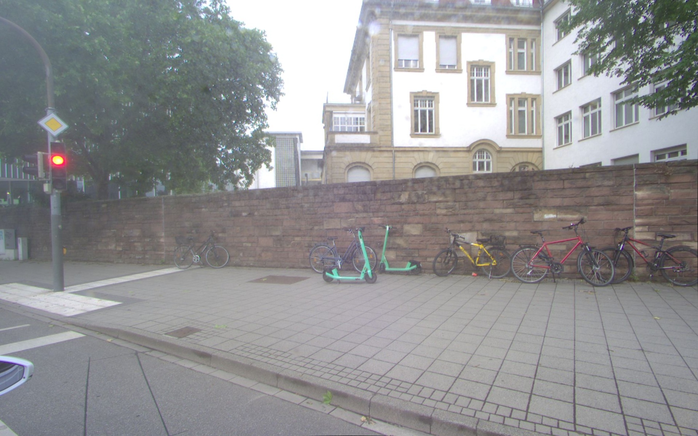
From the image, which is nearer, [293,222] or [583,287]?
[583,287]

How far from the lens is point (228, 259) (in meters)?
10.8

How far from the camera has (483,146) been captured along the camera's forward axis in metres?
24.8

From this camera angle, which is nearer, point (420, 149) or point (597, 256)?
point (597, 256)

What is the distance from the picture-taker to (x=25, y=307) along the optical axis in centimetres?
691

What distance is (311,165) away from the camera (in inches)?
2173

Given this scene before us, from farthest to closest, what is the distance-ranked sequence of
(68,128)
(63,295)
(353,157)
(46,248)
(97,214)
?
1. (353,157)
2. (46,248)
3. (97,214)
4. (68,128)
5. (63,295)

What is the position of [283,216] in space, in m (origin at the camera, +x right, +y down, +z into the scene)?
(-1.90, -0.21, 10.24)

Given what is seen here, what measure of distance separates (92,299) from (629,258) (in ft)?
34.8

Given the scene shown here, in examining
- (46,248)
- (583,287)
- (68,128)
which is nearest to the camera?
(583,287)

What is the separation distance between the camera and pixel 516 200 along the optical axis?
785 cm

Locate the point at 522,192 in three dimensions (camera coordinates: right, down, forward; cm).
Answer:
(376, -67, 776)

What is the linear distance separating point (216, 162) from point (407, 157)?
40.2 ft

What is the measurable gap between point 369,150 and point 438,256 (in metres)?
17.0

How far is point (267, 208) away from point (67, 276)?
609cm

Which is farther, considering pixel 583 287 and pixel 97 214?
pixel 97 214

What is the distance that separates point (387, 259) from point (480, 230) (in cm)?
231

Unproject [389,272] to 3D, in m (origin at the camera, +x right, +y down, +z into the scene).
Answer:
(0.99, 1.15, 8.86)

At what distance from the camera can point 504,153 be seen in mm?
24908

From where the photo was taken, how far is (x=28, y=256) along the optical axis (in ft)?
51.6

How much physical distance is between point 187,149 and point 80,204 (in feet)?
33.3

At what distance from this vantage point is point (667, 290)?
20.9 ft

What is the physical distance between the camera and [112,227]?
13442 mm
